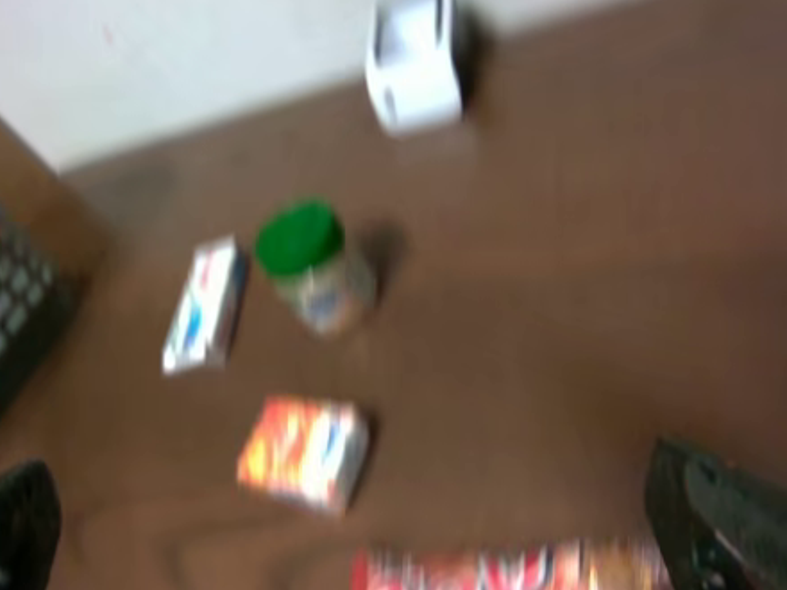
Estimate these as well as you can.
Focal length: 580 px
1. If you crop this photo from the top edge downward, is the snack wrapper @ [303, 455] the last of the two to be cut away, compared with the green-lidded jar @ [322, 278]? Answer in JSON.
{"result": "yes"}
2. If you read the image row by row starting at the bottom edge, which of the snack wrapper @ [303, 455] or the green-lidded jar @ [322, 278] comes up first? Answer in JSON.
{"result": "the snack wrapper"}
